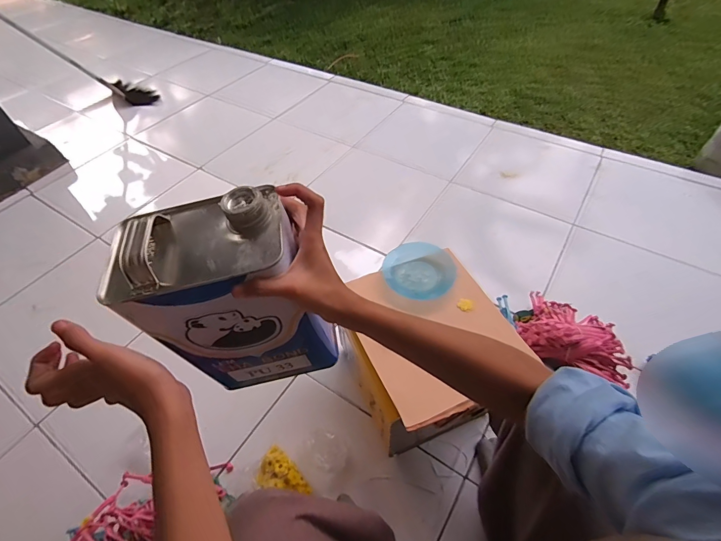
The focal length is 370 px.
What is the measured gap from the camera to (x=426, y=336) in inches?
13.94

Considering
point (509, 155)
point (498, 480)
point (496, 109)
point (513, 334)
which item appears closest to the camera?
point (498, 480)

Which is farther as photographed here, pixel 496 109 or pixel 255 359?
pixel 496 109

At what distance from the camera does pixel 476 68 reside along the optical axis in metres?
2.135

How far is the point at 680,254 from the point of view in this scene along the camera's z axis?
4.095 ft

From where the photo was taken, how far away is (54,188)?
1.280 m

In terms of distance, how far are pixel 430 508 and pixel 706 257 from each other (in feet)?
3.973

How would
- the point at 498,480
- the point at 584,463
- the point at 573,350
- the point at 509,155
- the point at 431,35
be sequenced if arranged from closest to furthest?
the point at 584,463
the point at 498,480
the point at 573,350
the point at 509,155
the point at 431,35

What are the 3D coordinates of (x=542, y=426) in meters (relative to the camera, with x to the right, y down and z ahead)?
(0.147, 0.126, 0.301)

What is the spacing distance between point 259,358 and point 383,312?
18.0 cm

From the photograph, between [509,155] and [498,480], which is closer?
[498,480]

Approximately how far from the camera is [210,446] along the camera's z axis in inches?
28.11

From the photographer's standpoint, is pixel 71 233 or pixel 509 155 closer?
pixel 71 233

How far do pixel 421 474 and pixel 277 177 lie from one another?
3.536ft

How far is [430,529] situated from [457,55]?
2.401 metres

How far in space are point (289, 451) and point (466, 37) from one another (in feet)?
8.450

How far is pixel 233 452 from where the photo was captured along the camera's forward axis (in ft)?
2.373

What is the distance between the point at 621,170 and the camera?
1209 mm

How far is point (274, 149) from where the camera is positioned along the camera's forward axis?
4.411ft

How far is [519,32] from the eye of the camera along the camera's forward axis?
92.63 inches

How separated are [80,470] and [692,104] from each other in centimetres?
267.7

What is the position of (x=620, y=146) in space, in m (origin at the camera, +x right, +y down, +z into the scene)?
(1.177, -0.563, 1.683)

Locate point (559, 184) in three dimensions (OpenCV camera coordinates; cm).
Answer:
(74.8, -32.3, 140.1)
